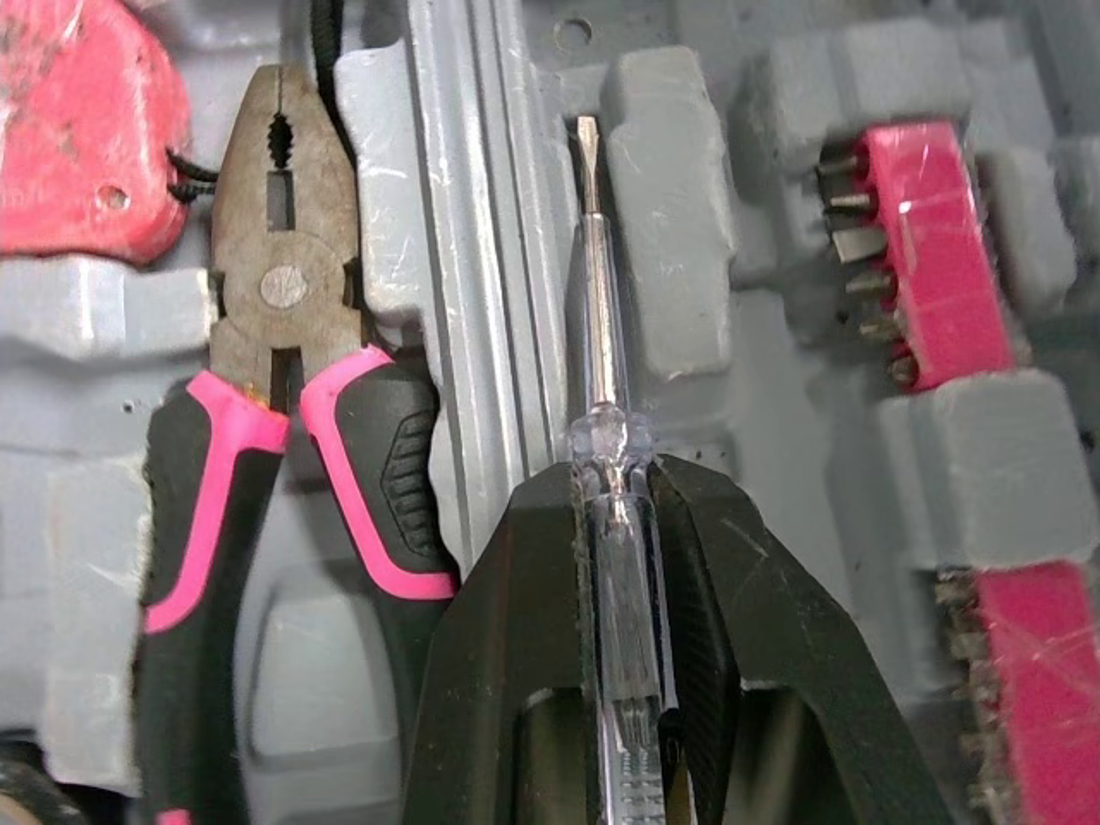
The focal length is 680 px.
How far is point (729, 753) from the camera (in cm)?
6.4
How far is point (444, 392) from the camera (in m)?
0.112
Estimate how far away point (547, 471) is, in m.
0.097
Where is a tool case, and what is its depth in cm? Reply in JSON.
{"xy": [887, 485], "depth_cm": 11.5}
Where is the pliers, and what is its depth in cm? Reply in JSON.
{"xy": [284, 232], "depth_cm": 11.6}
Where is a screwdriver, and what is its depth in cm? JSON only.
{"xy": [628, 669], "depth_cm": 8.5}
